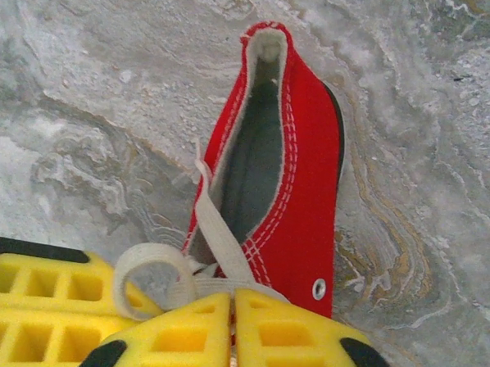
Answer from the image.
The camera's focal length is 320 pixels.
Input: Turn the picture a quarter turn clockwise: would the marble at pixel (95,85) be above or below the shoe at pixel (261,233)?
Output: above
Input: Which way should the camera pan to push the marble at pixel (95,85) out of the frame as quickly as possible: left or right?
Output: right
Input: Consider two claims. First: the shoe at pixel (261,233) is farther from the lens than the marble at pixel (95,85). Second: the marble at pixel (95,85) is farther from the lens than the shoe at pixel (261,233). Which one is wrong, the first claim or the second claim?
Output: the first claim
Input: If the shoe at pixel (261,233) and the marble at pixel (95,85) were lined up directly in front of the lens without changing how far each is from it, which would stay fully visible, the marble at pixel (95,85) or the shoe at pixel (261,233)?
Output: the shoe
